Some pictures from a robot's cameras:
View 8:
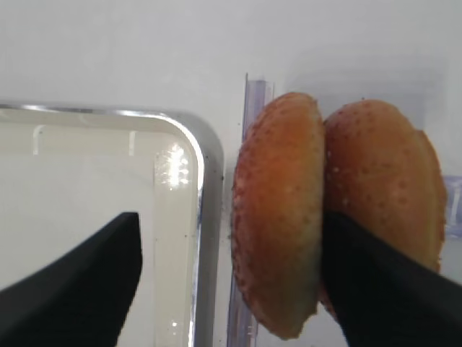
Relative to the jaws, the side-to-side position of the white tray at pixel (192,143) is 21mm left.
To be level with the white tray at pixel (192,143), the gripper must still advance 74mm.
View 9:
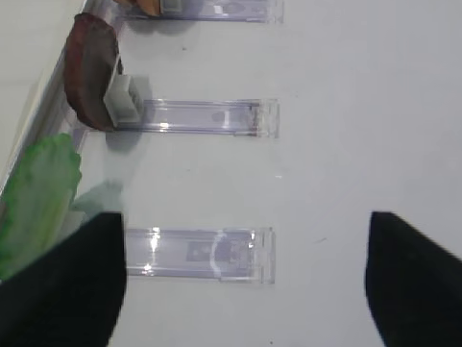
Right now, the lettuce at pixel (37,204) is 192mm from the gripper tips.
